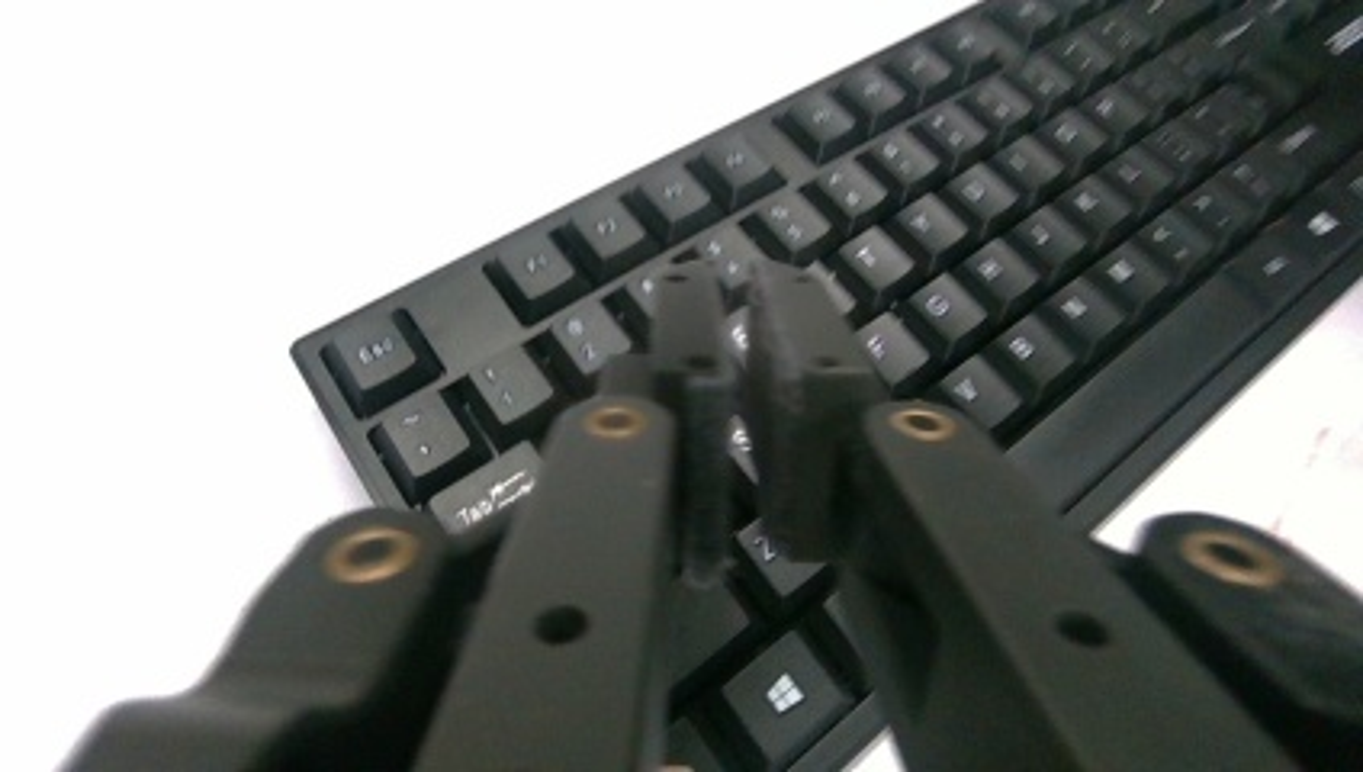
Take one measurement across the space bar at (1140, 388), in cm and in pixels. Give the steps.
Actual size ~ 1.6 cm
Edge pixels: (1116, 360), (1164, 416)
Size in pixels = sqrt((1164 - 1116)**2 + (416 - 360)**2) = 74 px
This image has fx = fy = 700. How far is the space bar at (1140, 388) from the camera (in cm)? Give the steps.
Depth = focal length * actual size / size in pixels = 700 * 1.6 / 74 = 15.1 cm
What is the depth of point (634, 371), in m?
0.088
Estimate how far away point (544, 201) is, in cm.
18.6
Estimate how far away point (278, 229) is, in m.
0.175
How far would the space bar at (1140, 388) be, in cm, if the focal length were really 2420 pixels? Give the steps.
Depth = focal length * actual size / size in pixels = 2420 * 1.6 / 74 = 52.3 cm
